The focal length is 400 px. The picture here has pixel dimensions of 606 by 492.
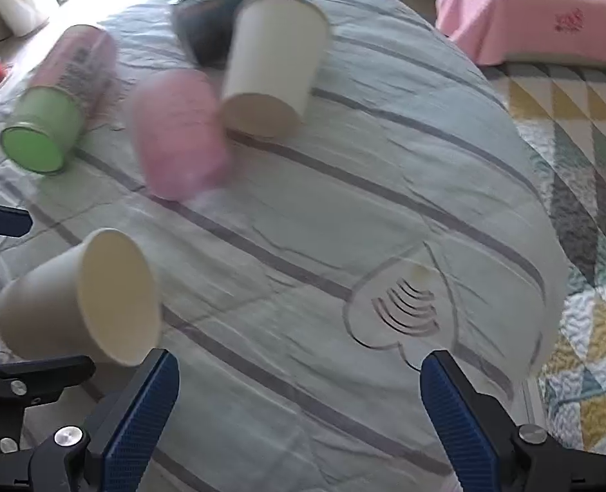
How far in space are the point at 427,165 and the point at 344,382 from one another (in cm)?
13.9

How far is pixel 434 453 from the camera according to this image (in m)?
0.171

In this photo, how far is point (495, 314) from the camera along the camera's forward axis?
196mm

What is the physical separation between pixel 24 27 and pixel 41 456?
9.031 ft

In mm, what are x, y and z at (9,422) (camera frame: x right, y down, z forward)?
(-109, 65, 107)

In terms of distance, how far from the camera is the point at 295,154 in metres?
0.251

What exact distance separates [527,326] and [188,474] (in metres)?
0.202

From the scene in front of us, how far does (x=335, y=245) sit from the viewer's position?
0.222 meters

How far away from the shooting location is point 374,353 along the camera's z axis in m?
0.194

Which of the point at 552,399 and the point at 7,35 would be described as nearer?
the point at 552,399

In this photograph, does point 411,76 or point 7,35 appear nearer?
point 411,76

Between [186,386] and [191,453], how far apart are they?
0.037m

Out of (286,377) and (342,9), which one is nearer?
(286,377)

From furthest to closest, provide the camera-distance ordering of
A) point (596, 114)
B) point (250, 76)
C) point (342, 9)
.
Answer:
point (596, 114), point (342, 9), point (250, 76)

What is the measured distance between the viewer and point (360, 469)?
0.171 meters

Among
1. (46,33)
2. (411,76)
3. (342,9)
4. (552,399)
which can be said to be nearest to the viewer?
(411,76)

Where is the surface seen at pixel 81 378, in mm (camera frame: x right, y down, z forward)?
(-97, 58, 148)

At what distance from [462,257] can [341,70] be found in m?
0.167

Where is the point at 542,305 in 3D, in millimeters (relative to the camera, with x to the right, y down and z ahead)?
(145, 35, 207)

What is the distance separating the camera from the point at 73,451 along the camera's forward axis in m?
0.065

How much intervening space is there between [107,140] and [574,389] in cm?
66.4

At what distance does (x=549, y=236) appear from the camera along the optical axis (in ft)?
0.726

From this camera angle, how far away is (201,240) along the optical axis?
0.233 m
